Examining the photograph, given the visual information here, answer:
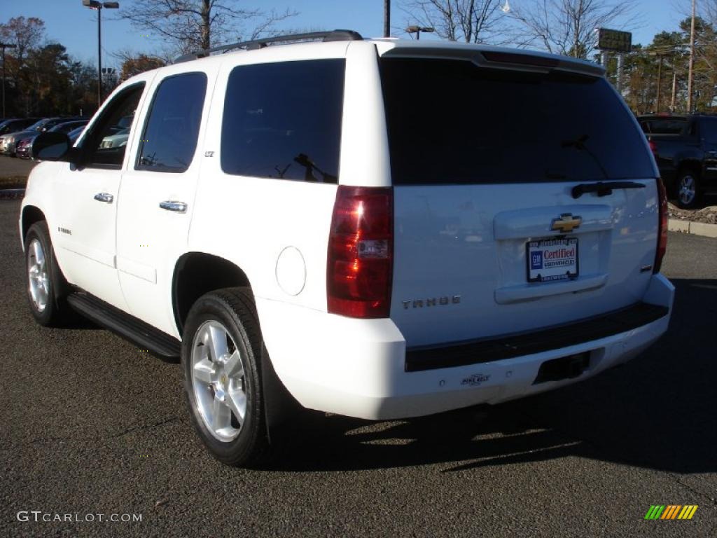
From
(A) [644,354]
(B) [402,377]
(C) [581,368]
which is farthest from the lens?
(A) [644,354]

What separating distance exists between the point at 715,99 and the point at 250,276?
41336mm

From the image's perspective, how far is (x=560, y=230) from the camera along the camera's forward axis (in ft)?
11.1

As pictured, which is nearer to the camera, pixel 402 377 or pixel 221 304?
pixel 402 377

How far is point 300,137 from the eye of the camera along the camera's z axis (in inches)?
130

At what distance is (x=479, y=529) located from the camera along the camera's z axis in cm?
312

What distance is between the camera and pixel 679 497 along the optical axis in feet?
11.2

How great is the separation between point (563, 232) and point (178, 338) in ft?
7.08

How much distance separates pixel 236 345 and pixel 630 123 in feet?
7.81

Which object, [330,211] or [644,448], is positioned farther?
[644,448]

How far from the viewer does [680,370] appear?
17.0ft

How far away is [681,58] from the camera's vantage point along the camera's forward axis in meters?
51.9

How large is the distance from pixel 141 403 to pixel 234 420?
3.20 feet

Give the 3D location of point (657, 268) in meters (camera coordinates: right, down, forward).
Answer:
(1.62, 0.00, 4.07)

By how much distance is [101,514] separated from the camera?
10.4 ft

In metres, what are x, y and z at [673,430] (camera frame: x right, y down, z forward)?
(1.76, 0.90, 4.18)

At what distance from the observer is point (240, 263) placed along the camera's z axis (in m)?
3.40

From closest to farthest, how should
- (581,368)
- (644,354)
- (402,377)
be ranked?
(402,377) < (581,368) < (644,354)

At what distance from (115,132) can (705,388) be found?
4.51 meters

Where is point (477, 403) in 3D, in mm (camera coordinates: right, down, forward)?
(506, 569, 3180)

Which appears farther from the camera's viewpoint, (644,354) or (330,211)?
(644,354)

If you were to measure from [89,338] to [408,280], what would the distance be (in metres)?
3.54

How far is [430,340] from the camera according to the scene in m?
3.08
